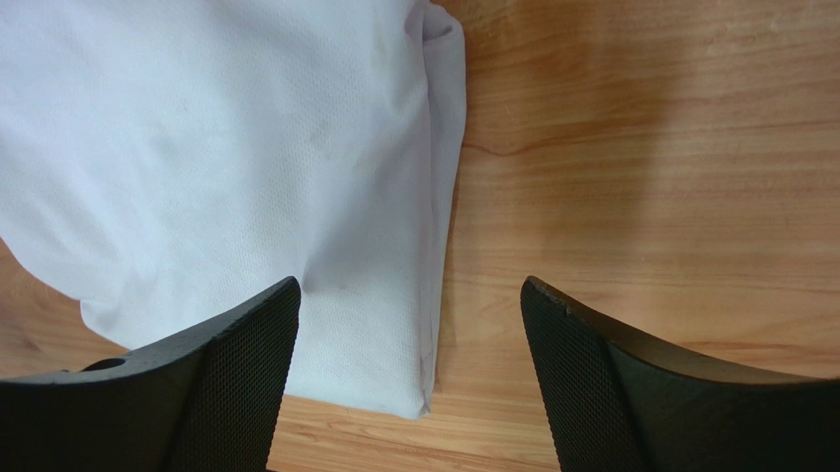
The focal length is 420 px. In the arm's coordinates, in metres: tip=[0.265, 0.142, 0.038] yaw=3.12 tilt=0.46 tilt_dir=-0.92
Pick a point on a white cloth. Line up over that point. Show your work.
White cloth: pixel (231, 132)
Going straight down, the gripper lands at: (415, 279)
Error right in the image ≈ -0.068 m
Error up in the image ≈ 0.048 m
Image right, in the arm's axes = (cos(yaw), sin(yaw)) = (cos(3.12), sin(3.12)) = (-1.000, 0.022)
Image up, in the arm's axes = (-sin(yaw), cos(yaw)) = (-0.022, -1.000)
Move = error right × image right + error up × image up = -0.068 × (-1.000, 0.022) + 0.048 × (-0.022, -1.000) = (0.067, -0.049) m
Target = tip + move = (0.265, 0.142) + (0.067, -0.049) = (0.332, 0.093) m
Length of the move = √(0.067² + (-0.049)²) = 0.083 m
Lined up before the move (within 0.02 m)? 0.083 ≥ 0.02, so no
